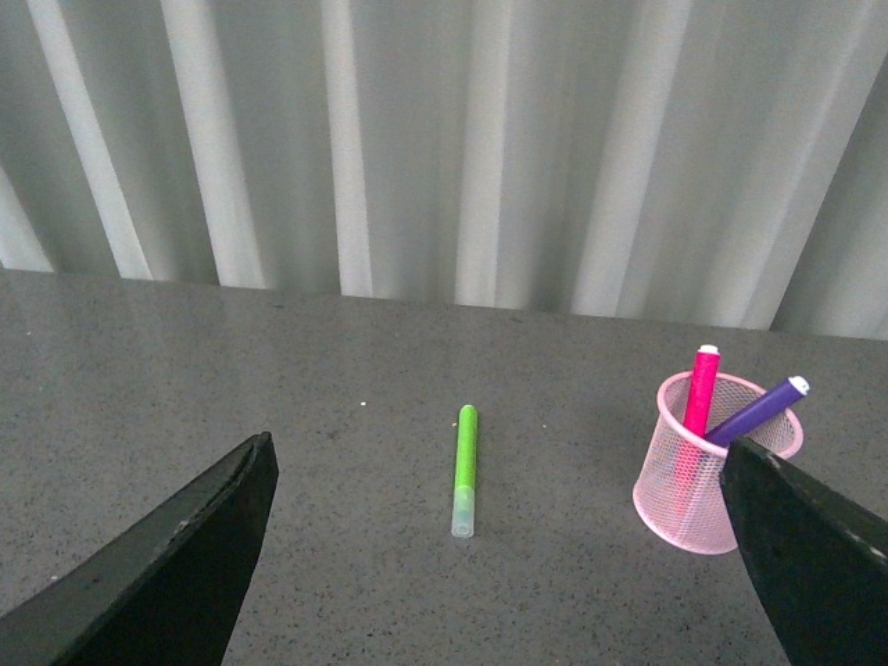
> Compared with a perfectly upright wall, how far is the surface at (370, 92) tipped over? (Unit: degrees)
About 2 degrees
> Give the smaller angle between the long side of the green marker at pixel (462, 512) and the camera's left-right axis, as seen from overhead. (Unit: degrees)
About 87 degrees
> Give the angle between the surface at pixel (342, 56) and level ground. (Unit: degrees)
About 84 degrees
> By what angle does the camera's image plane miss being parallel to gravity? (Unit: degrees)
About 31 degrees
